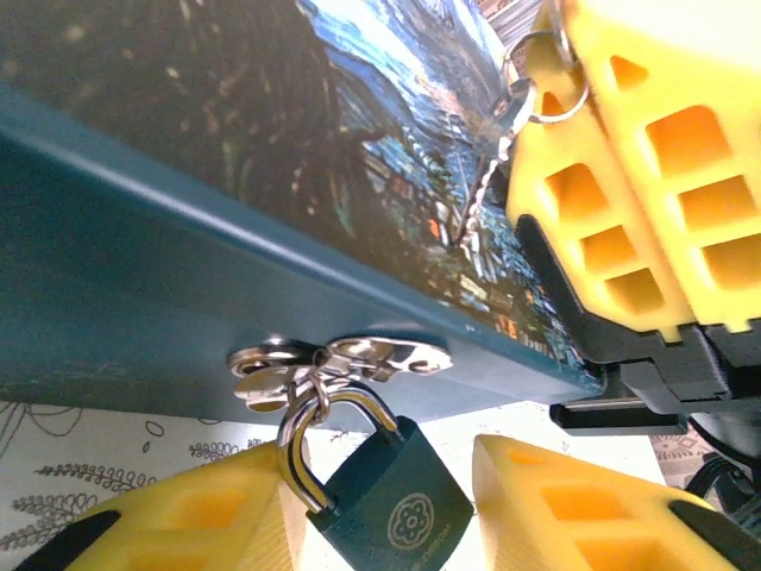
Taking image rows numbered from the top, is the row of the metal hasp at <358, 357> minus the row of the key at <490, 161> positive or negative?
Positive.
If you pan a magnifier upward starting at the photo's bottom edge, which of the padlock at <387, 504> or the key at <490, 161> does it pass over first?
The padlock.
If the column index for the key at <490, 161> were accidentally copied from the metal hasp at <358, 357>, would it be too small or too large, with columns numbered left to right?
Too small.
In a horizontally flipped copy of this photo, which side of the metal hasp at <358, 357> would the key at <490, 161> be on: left or right?
Left.
